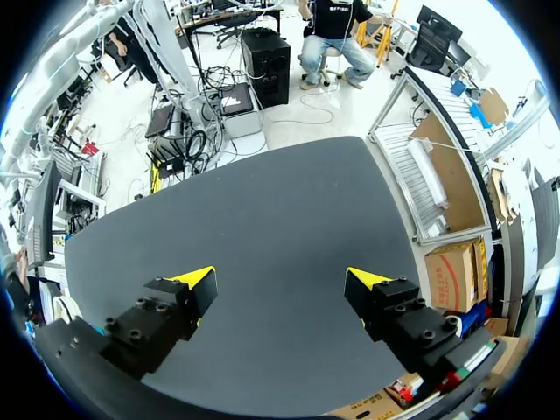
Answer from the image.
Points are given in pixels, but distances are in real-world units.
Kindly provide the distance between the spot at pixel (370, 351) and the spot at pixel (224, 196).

About 0.487 m

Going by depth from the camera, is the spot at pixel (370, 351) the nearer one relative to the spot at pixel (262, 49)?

Yes

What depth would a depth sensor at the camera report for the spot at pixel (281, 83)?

About 1.162 m

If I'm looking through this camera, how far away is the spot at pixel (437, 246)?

About 1.054 m

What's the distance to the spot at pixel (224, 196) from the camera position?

About 0.377 m

